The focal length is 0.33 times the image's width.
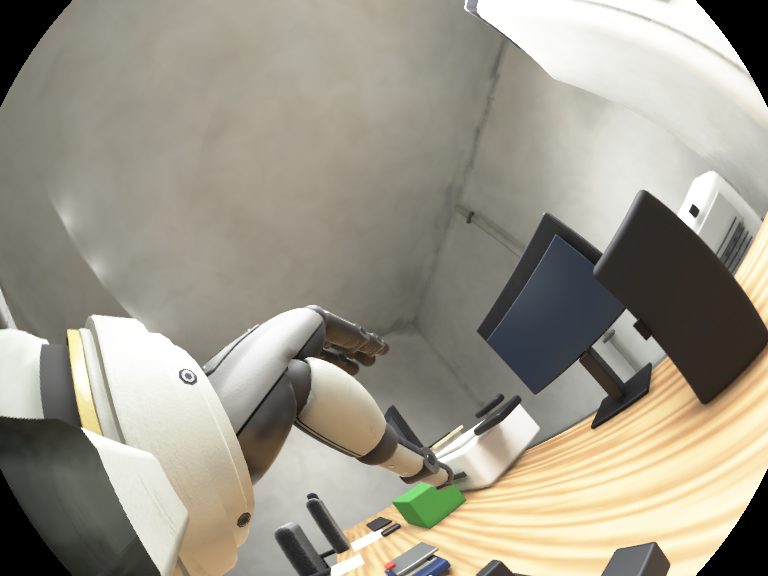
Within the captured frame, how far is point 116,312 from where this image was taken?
4.533 feet

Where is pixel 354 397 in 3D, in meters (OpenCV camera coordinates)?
(-0.009, 0.034, 0.075)

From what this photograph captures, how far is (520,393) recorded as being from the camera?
2916 millimetres

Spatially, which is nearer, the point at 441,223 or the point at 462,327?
the point at 441,223

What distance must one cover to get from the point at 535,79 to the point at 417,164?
1.62 meters

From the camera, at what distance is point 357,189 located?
2.19 metres

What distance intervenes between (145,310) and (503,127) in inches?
157.66

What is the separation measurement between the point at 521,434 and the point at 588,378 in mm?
1930

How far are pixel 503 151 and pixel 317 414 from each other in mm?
3006

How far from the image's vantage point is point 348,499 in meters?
2.37

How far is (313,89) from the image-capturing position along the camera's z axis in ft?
4.50

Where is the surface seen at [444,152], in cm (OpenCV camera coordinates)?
(64.6, -144.7, 241.8)

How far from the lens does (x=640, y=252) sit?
0.25 m

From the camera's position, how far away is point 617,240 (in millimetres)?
278

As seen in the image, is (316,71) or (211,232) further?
(211,232)

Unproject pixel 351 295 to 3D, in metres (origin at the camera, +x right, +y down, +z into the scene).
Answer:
(-0.405, 0.093, 3.169)

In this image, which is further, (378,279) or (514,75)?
(378,279)

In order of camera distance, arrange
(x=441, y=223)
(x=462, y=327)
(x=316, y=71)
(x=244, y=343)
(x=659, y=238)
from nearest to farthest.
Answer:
(x=244, y=343), (x=659, y=238), (x=316, y=71), (x=441, y=223), (x=462, y=327)

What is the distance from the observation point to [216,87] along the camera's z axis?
1.00 meters

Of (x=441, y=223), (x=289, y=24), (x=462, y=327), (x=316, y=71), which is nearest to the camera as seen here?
(x=289, y=24)

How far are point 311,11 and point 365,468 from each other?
4521 millimetres

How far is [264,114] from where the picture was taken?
1321mm

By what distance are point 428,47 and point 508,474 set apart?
9.575 feet
